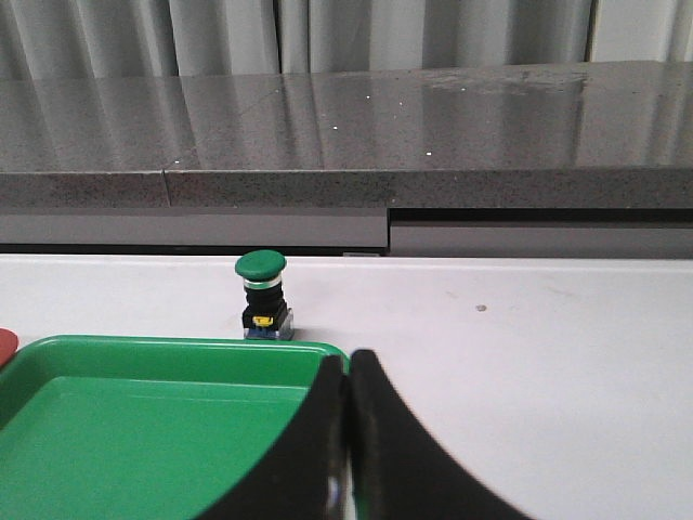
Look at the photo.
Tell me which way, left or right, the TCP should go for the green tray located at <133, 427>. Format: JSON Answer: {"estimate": "left"}
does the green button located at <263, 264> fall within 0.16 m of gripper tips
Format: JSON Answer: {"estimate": false}
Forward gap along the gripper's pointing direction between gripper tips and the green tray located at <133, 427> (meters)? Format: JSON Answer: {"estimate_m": 0.193}
